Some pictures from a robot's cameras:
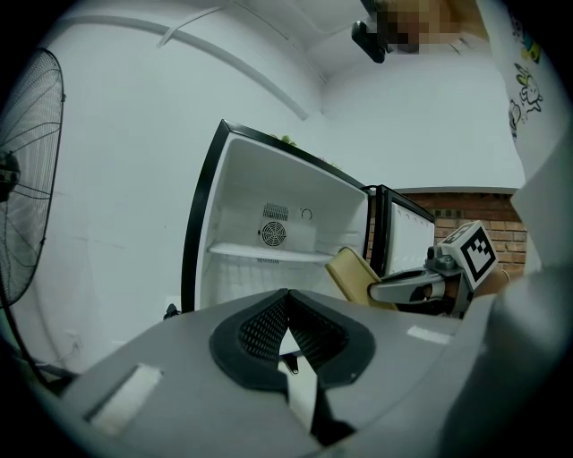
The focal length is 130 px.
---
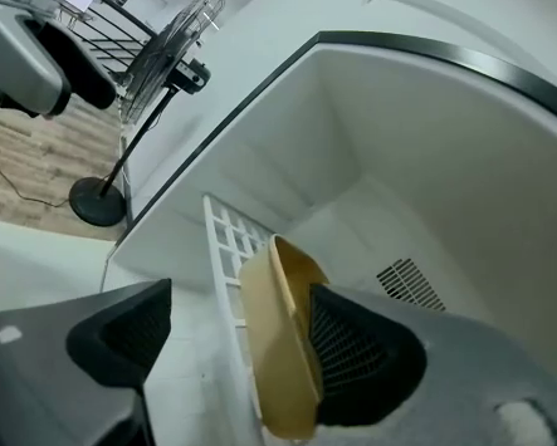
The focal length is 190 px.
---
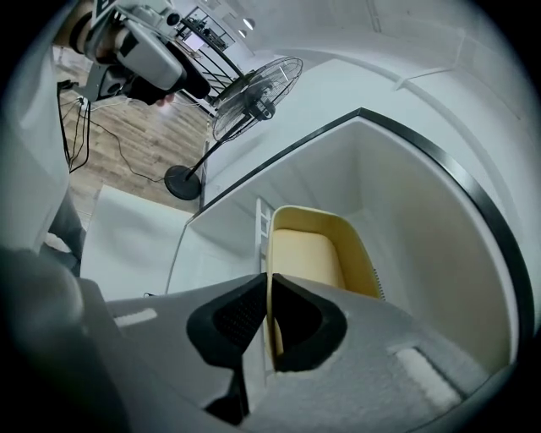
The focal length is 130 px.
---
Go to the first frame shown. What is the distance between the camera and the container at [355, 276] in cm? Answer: ~19.5 centimeters.
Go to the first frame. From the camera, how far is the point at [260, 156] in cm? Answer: ~24.6 centimeters.
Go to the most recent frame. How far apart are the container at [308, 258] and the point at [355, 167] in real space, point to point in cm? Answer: ~16.1 centimeters.
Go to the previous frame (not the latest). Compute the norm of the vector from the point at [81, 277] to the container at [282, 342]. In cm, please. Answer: ~33.8 centimeters.
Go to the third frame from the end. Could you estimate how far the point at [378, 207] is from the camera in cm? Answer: ~32.1 centimeters.
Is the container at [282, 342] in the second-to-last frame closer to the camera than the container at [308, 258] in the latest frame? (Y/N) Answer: Y.
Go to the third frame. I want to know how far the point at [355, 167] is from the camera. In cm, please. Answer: ~18.0 centimeters.
